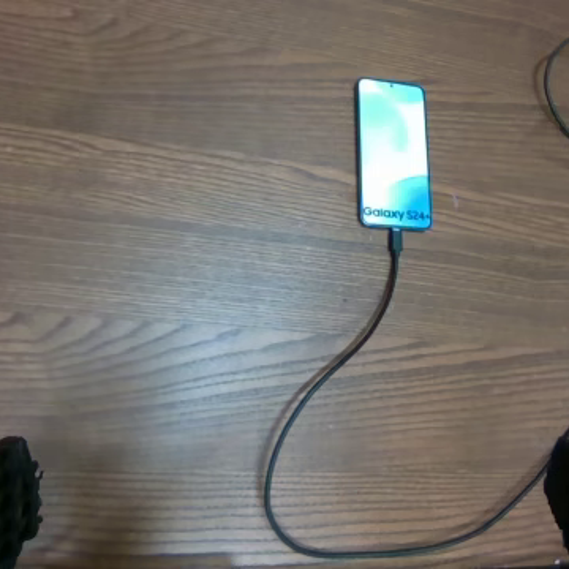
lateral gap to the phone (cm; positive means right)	+11.1
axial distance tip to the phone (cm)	42.3
